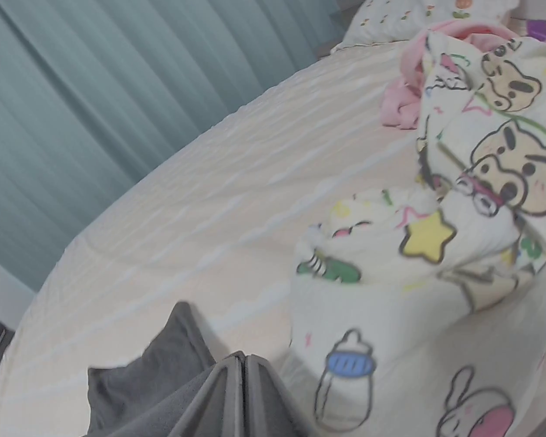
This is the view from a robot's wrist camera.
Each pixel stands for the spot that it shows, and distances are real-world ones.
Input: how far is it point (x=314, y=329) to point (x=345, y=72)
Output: 63.1 centimeters
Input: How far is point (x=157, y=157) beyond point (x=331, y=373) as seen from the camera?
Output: 112.9 centimeters
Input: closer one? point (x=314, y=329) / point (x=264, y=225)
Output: point (x=314, y=329)
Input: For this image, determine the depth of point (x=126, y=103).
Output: 99.6 centimeters
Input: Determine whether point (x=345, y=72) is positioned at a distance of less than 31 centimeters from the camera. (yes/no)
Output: no
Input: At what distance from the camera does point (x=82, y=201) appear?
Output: 118.3 centimeters
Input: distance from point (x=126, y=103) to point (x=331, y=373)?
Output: 139.8 centimeters
